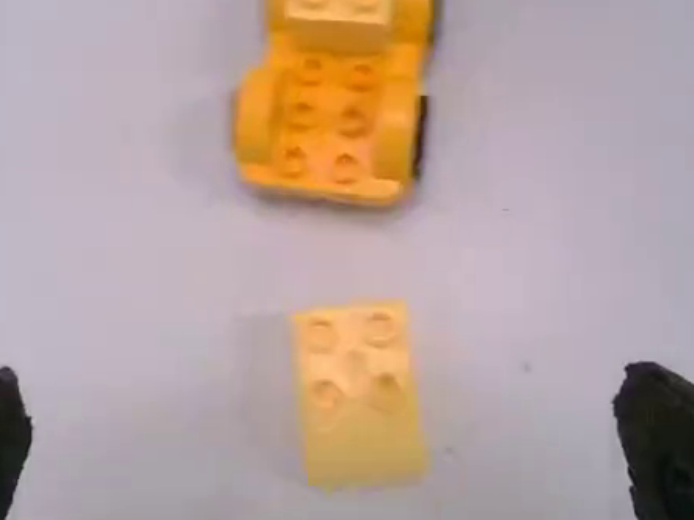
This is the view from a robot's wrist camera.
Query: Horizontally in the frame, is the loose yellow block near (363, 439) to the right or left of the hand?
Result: Right
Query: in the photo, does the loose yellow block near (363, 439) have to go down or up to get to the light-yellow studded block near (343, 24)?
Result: Up
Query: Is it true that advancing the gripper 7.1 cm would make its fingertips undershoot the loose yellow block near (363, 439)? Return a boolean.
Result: False
